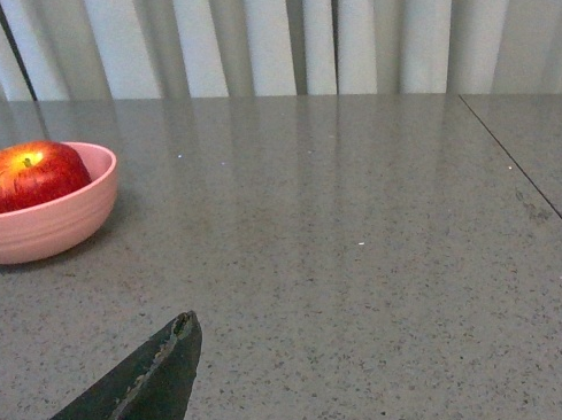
### What's the sideways correction so the jaws line up with the bowl at 41,226? Reply in plain English.
Probably 7.6 in to the left.

### Please estimate how far the bowl at 41,226 lies ahead of the gripper tips along its pointing axis. Reply in plain English.
6.6 in along the approach axis.

